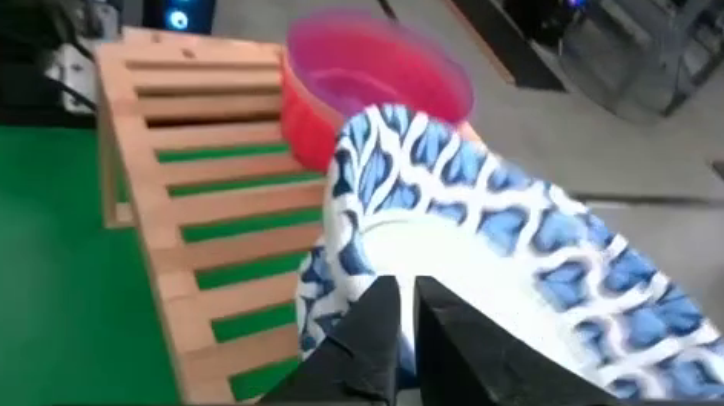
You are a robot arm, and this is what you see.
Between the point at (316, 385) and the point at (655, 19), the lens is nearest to the point at (316, 385).
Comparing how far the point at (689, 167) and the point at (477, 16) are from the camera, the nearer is the point at (689, 167).
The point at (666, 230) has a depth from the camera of 2.23 m.
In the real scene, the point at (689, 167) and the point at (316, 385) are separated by 3.24 m, point to point.
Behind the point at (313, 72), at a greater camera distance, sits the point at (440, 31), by 2.57 m.
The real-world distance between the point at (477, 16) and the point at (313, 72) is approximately 3.21 m.
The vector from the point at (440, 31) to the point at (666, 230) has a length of 1.58 m.
